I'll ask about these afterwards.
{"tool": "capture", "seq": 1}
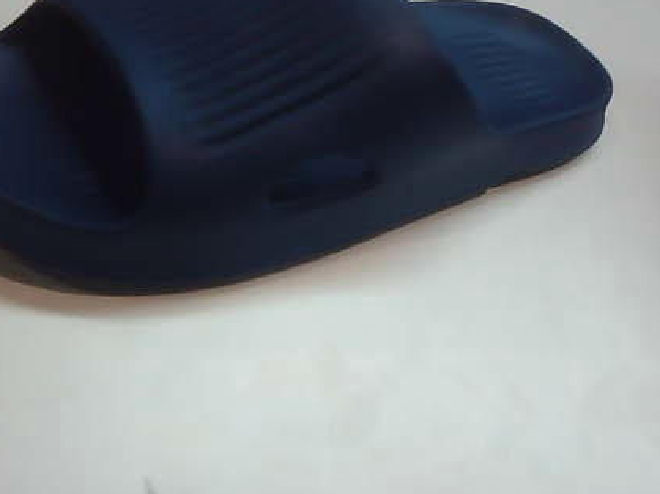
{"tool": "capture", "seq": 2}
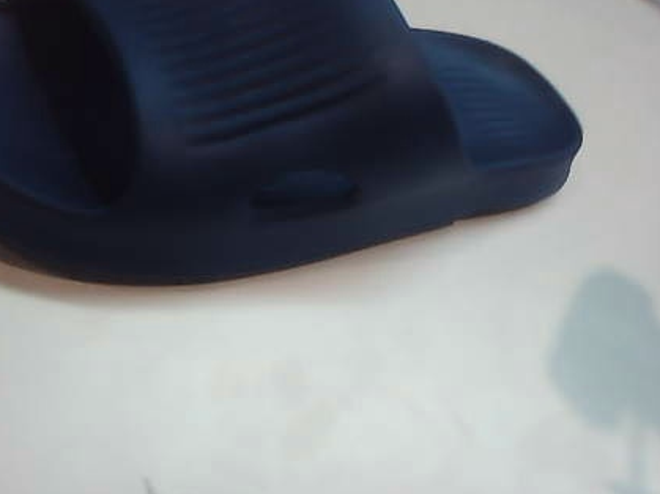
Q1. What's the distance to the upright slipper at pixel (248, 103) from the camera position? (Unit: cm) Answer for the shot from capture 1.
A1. About 20.2 cm.

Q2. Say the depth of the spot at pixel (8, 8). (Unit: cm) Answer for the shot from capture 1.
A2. About 29.0 cm.

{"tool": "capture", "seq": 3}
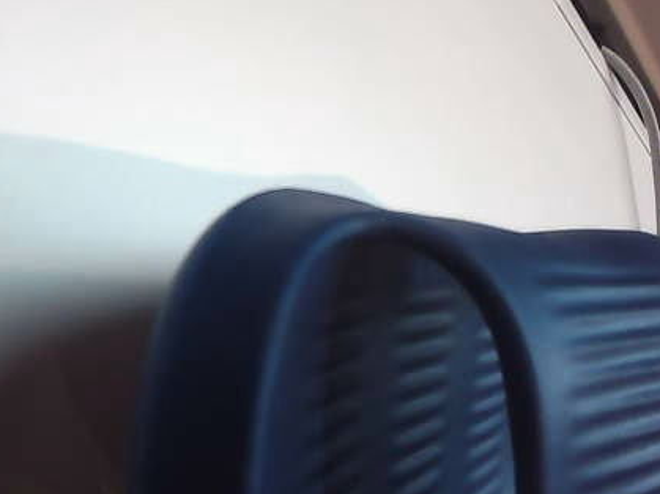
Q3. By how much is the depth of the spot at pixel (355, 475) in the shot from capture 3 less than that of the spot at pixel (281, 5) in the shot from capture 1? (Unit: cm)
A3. 9.9 cm.

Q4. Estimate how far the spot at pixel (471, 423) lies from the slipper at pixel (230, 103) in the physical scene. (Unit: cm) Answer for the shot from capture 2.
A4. About 12.6 cm.

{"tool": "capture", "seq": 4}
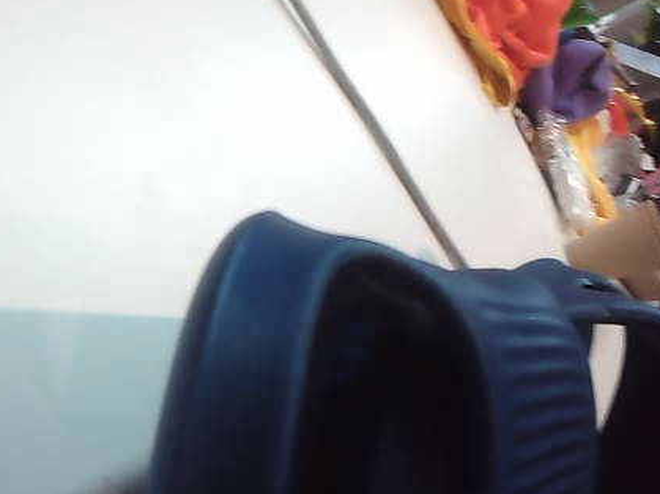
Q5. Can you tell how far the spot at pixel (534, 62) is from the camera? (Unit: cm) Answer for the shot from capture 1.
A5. About 31.1 cm.

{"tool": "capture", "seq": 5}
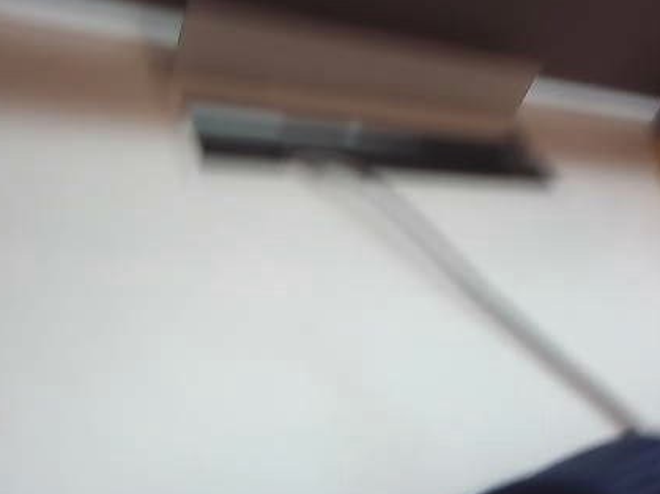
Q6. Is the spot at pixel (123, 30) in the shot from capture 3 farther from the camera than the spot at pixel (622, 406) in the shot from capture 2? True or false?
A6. False.

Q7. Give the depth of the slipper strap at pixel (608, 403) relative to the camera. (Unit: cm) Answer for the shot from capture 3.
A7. About 10.4 cm.

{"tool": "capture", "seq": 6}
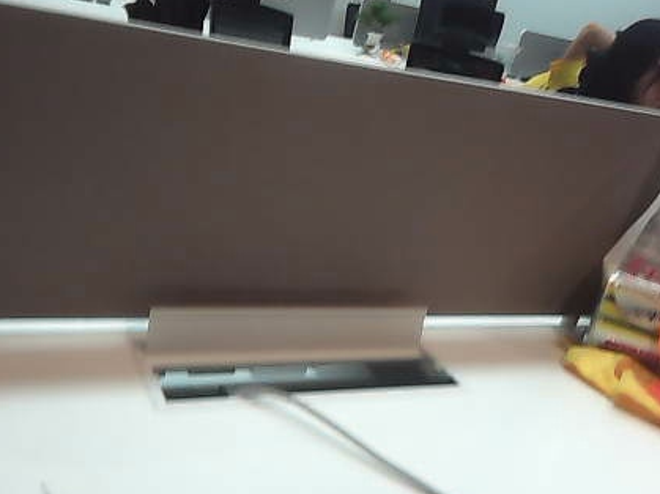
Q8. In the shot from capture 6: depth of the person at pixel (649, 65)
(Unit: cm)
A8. About 185.8 cm.

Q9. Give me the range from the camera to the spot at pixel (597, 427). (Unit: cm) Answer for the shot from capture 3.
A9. About 10.2 cm.

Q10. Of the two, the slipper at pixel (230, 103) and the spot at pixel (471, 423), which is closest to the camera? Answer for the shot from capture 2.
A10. The slipper at pixel (230, 103).

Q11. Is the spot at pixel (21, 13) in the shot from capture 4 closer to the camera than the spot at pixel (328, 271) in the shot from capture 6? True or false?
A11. True.

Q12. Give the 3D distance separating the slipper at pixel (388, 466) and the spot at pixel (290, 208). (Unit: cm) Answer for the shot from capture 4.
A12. About 25.3 cm.

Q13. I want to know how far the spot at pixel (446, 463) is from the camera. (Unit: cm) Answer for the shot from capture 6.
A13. About 72.4 cm.

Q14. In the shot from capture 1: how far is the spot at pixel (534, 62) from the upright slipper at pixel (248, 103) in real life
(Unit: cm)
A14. About 15.9 cm.

